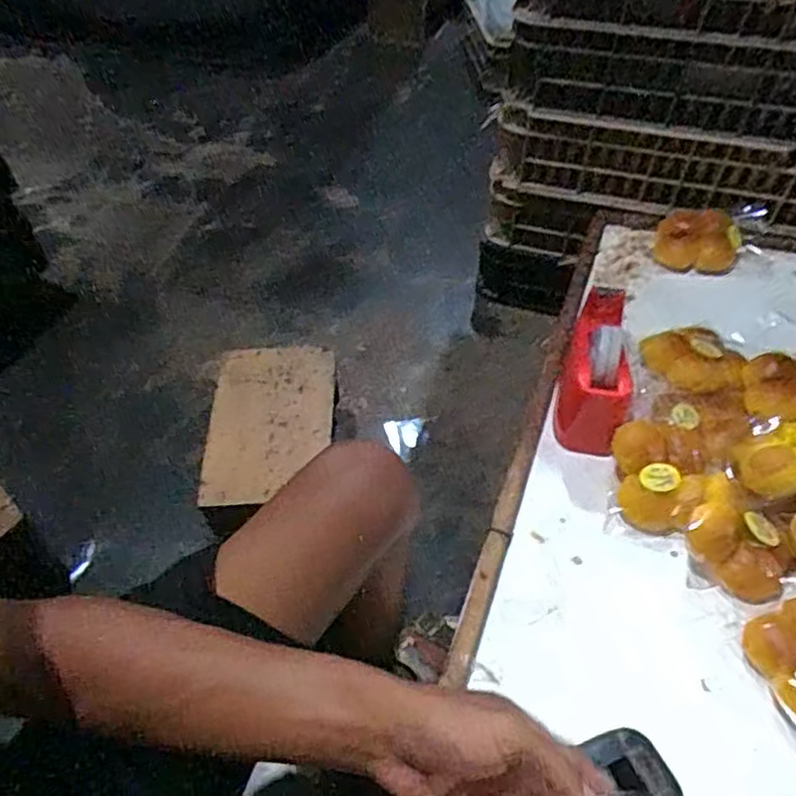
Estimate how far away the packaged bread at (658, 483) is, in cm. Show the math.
Edges: (658, 421), (658, 534)
Real span ≈ 12.5 cm
Apparent span = 534 − 421 = 113 px
Focal length ≈ 660 px
Distance = focal length × real span ÷ apparent span = 660 × 12.5 ÷ 113 = 73.0 cm
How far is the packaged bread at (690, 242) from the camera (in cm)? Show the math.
Edges: (651, 244), (741, 244)
Real span ≈ 13.7 cm
Apparent span = 741 − 651 = 90 px
Distance = focal length × real span ÷ apparent span = 660 × 13.7 ÷ 90 = 100.5 cm
